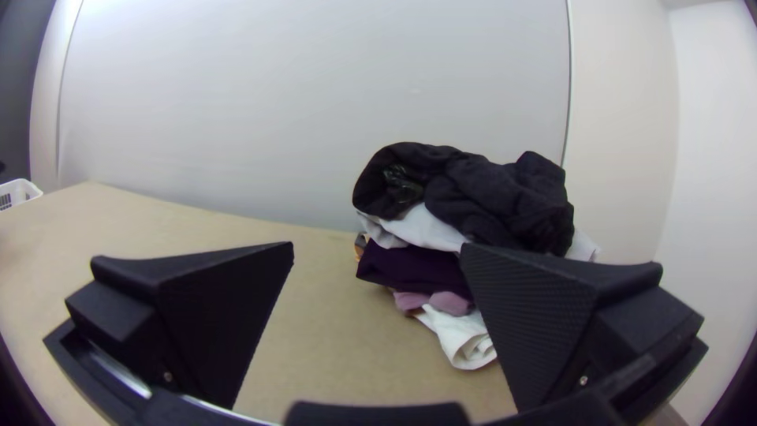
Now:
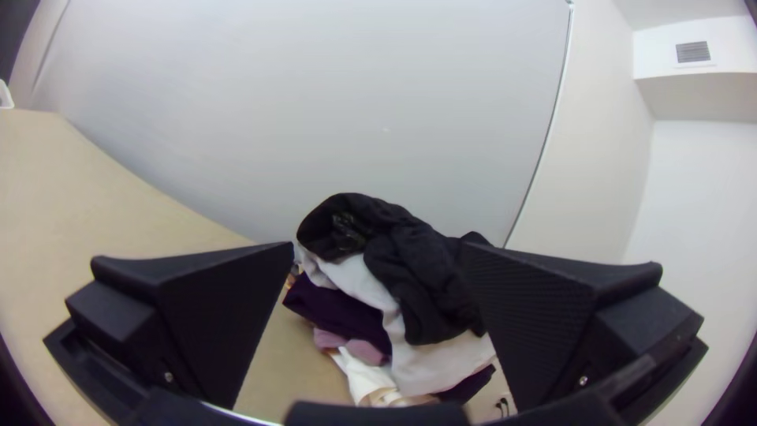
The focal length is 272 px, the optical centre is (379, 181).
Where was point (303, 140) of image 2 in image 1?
[336, 116]
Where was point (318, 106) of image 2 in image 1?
[339, 80]
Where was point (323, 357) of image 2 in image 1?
[409, 320]
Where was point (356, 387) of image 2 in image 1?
[447, 343]
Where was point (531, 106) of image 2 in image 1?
[546, 24]
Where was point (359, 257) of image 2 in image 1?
[421, 205]
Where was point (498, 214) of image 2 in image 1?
[547, 138]
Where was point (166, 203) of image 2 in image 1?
[220, 219]
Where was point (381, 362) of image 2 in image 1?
[468, 309]
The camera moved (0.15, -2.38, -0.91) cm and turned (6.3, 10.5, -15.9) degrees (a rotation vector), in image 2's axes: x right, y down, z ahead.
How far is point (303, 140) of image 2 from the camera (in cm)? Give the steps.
In image 1: (336, 116)
Lens distortion: small
With the camera's turn undone = (336, 116) rotated by (-6.3, -10.5, 15.9) degrees = (301, 128)
Parallax in y = 128 - 140 = -12 px
Pixels from centre = 128 - 181 = -53 px
Depth = (focal length × move down - pixels from centre × move ahead) / parallax = (272 × (-2.38) - (-53) × (-0.91)) / (-12) = (-647.36 - 48.23) / (-12) = -695.59 / (-12) = 58.0 cm
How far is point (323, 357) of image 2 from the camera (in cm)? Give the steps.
In image 1: (409, 320)
Lens distortion: too large to triangulate
Depth by eye ≈ 27.9 cm
